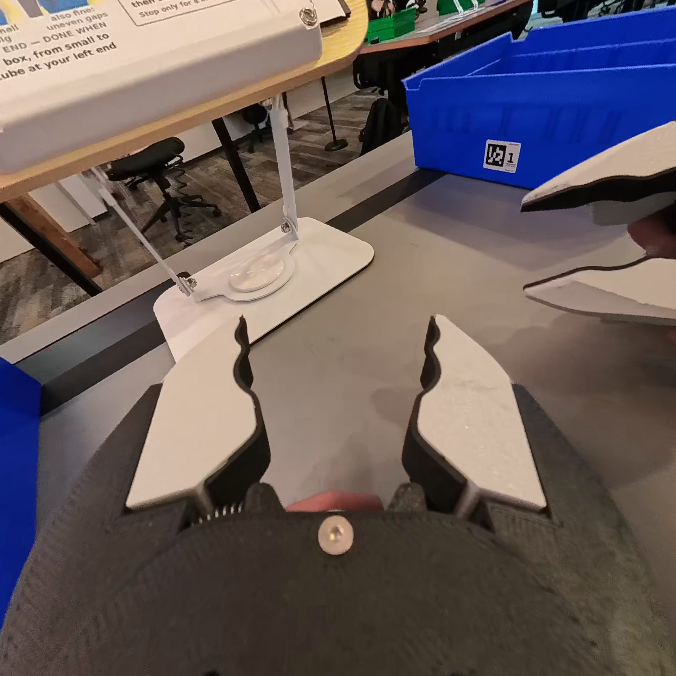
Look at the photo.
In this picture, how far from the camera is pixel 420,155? 40.1 cm
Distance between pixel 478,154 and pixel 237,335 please 37.3 cm
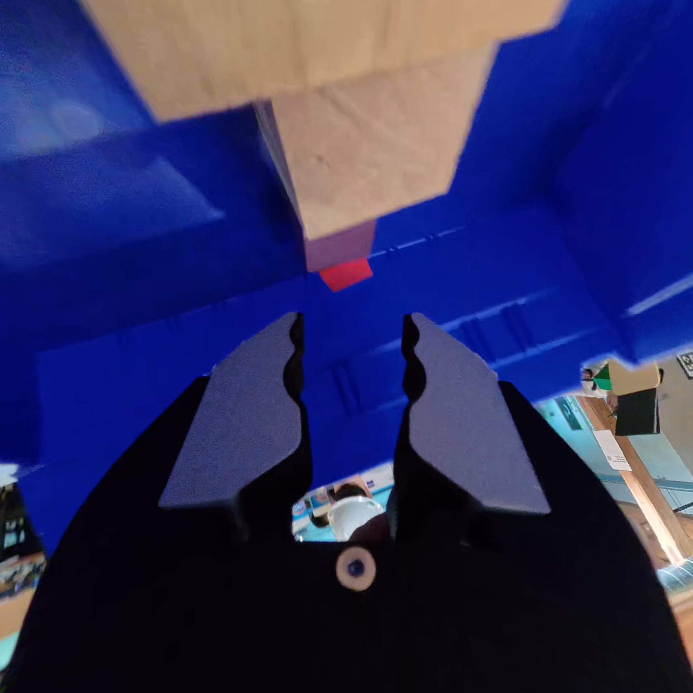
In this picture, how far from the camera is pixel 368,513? 124.3 cm
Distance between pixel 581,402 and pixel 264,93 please 458.1 cm
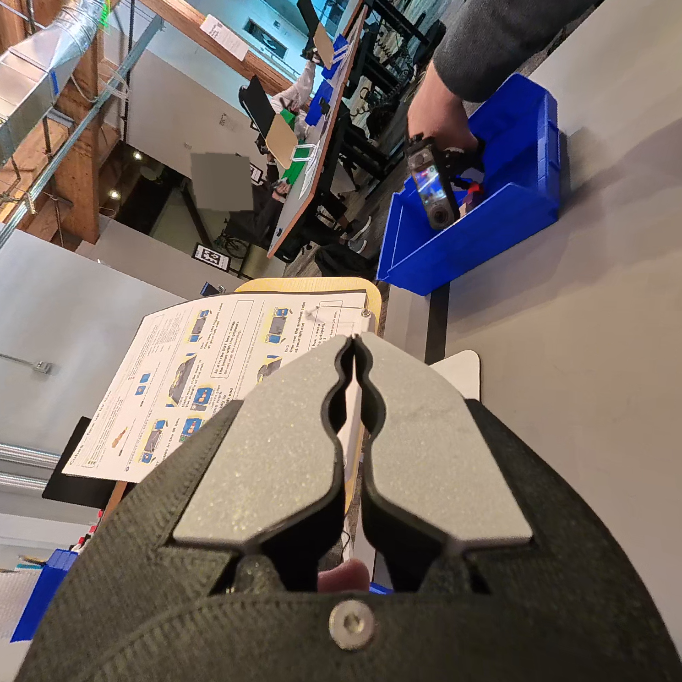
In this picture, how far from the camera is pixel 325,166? 267.7 cm
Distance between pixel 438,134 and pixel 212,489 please 57.2 cm
